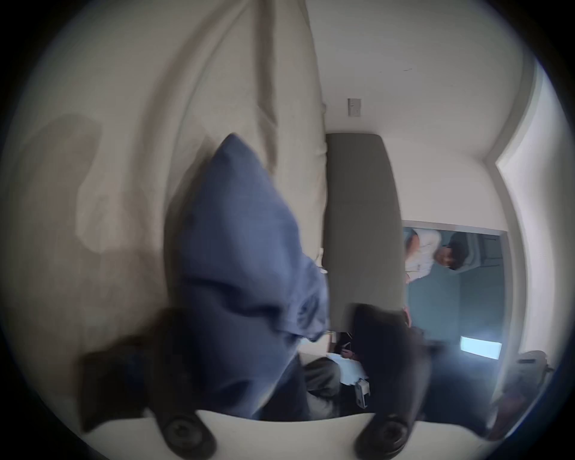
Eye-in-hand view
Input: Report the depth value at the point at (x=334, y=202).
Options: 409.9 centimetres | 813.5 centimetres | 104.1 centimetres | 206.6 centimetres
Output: 104.1 centimetres
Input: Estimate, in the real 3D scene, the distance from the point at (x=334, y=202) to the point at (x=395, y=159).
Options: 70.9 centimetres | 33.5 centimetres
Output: 70.9 centimetres
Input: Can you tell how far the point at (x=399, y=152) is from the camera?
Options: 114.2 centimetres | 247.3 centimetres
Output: 114.2 centimetres
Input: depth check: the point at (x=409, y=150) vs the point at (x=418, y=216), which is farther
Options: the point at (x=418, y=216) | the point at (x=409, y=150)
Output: the point at (x=409, y=150)
